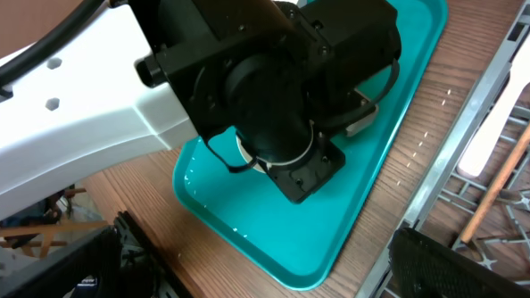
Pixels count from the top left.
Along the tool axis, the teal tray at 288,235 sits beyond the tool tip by 228 millimetres.
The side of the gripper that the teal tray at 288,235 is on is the right.
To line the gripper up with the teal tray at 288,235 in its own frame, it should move 43 millimetres right and 214 millimetres down.
